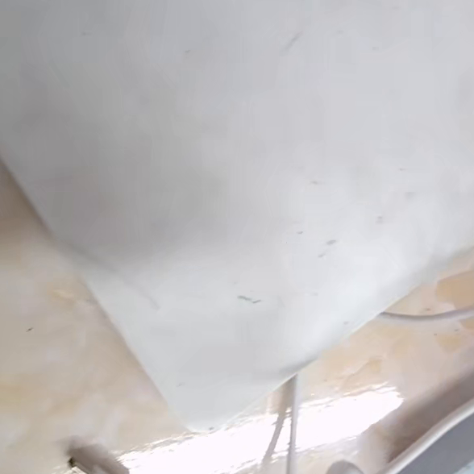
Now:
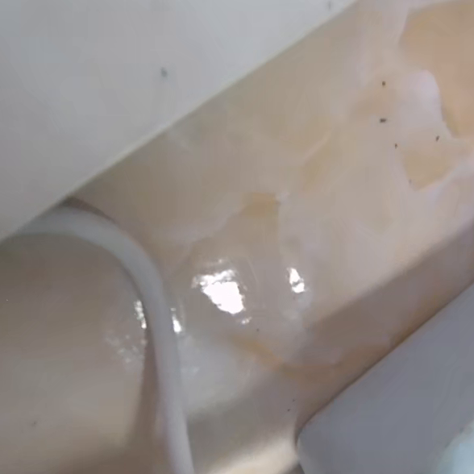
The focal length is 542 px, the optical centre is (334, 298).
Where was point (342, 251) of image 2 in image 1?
[410, 381]
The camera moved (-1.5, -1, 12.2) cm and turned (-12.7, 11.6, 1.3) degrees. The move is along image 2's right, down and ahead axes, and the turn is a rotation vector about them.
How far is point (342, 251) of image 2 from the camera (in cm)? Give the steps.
Same point in image 1: (410, 381)
Lens distortion: small, but non-square pixels can throw off triangulation
Estimated depth ≈ 9.8 cm
